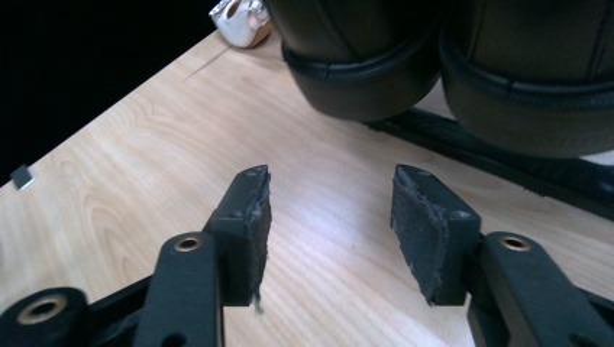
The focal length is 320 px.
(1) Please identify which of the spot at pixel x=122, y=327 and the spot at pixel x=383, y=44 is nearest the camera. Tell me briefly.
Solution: The spot at pixel x=122, y=327, I think.
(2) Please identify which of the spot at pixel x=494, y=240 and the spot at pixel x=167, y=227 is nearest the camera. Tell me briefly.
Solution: The spot at pixel x=494, y=240, I think.
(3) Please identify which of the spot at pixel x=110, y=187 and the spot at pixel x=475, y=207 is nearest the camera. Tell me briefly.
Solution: The spot at pixel x=475, y=207, I think.
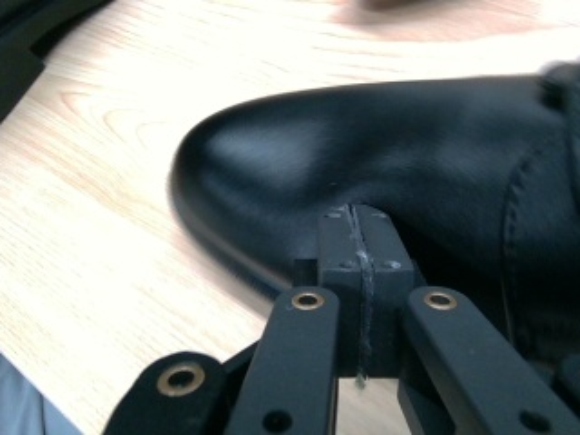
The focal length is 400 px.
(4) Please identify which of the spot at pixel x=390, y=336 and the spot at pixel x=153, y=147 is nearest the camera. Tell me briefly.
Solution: The spot at pixel x=390, y=336, I think.
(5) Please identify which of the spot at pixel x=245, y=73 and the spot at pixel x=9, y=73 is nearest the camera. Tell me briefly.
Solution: The spot at pixel x=245, y=73, I think.
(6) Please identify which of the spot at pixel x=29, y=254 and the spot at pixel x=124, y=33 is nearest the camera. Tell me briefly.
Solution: The spot at pixel x=29, y=254, I think.
